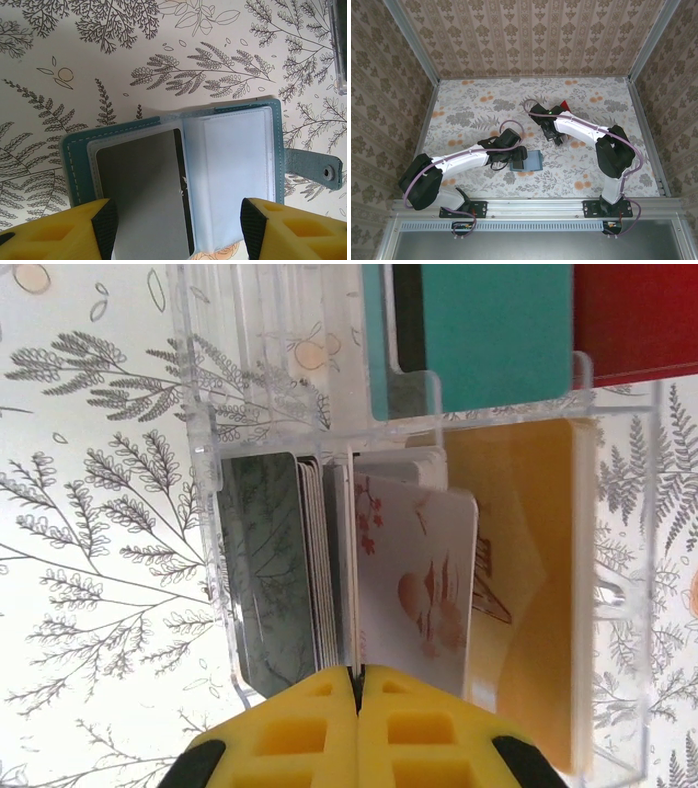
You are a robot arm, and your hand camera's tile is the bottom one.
Prompt: Estimate how far pixel <551, 526> lies from pixel <672, 626> in the physical scene.
1: 11.6 centimetres
2: 5.3 centimetres
3: 25.0 centimetres
4: 2.5 centimetres
Response: 3

Prompt: Which of pixel <672, 626> or pixel <275, 724> is the shorter distance from the camera?
1: pixel <672, 626>
2: pixel <275, 724>
Response: 2

Prompt: Work out how far pixel <115, 444> is from the camera's viewpoint.
1: 7.2 centimetres
2: 14.4 centimetres
Response: 2

Prompt: Kindly provide the distance between pixel <152, 721> and pixel <115, 444>.
1: 10.2 centimetres
2: 6.8 centimetres
3: 15.3 centimetres
Response: 1

Prompt: Can you see whether pixel <544, 744> or pixel <152, 721> is farther from the camera?
1: pixel <544, 744>
2: pixel <152, 721>
Response: 2

Prompt: Pixel <575, 368> is less than 17 centimetres from camera, true?
1: Yes
2: No
Response: 1

